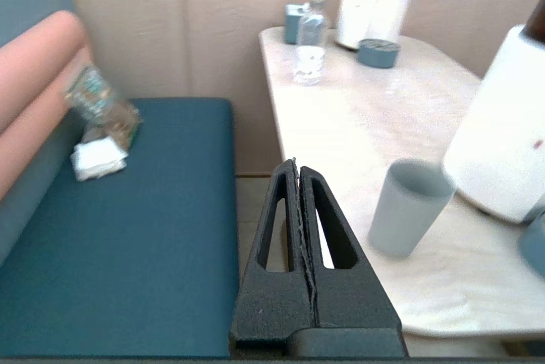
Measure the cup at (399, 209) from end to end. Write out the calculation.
Actual size ~ 13.1 cm
Edge pixels: (373, 247), (433, 164)
Size in pixels = sqrt((433 - 373)**2 + (247 - 164)**2) = 102 px
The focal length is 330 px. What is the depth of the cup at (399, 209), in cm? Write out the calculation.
Distance = focal length * actual size / size in pixels = 330 * 13.1 / 102 = 42.4 cm
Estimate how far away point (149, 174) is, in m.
1.044
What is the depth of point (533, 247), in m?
0.436
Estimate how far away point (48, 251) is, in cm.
79.2
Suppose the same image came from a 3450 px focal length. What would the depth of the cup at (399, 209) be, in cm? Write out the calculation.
Distance = focal length * actual size / size in pixels = 3450 * 13.1 / 102 = 443.1 cm
